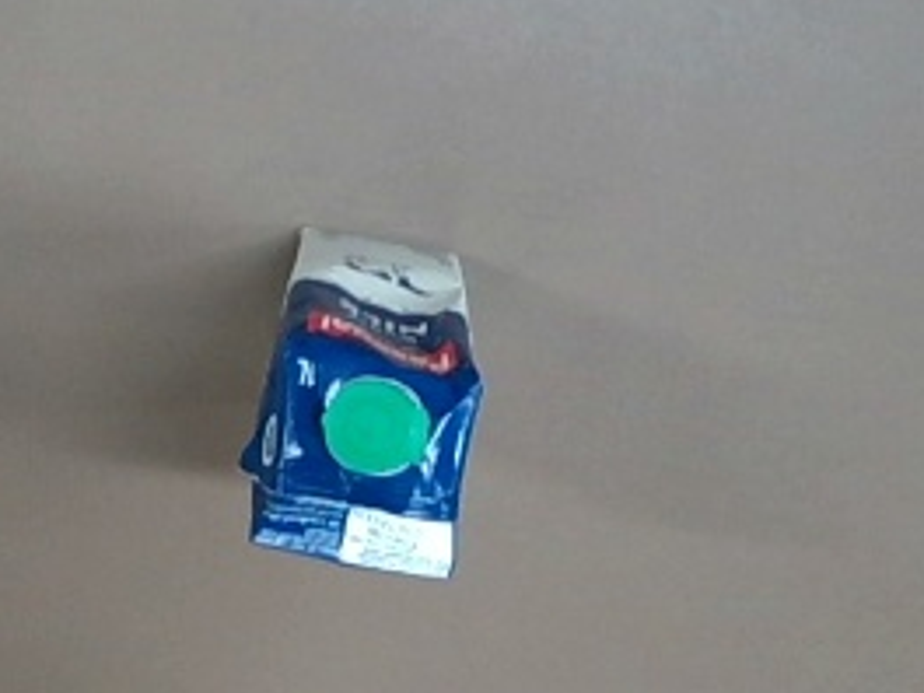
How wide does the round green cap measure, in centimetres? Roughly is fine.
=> around 3 cm
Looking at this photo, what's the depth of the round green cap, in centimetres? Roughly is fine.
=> around 44 cm
